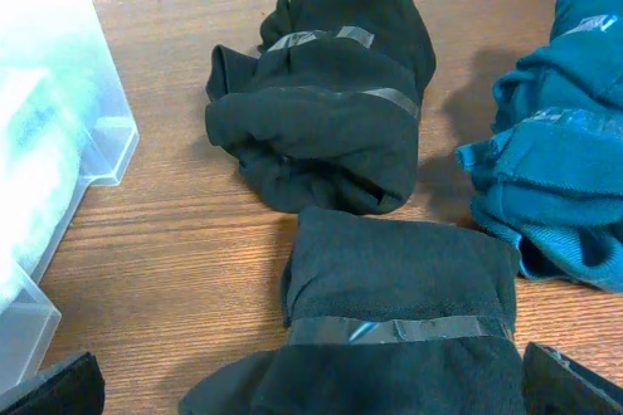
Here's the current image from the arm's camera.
Q1. Suppose the teal garment located at x=600, y=150 gets bumped leftward in the photo. Does that move it toward the centre?
A1. Yes.

Q2. Drag the teal garment located at x=600, y=150 horizontally toward the nearest side edge of the frame. Which of its sides is at the front, left or right?
A2. Right.

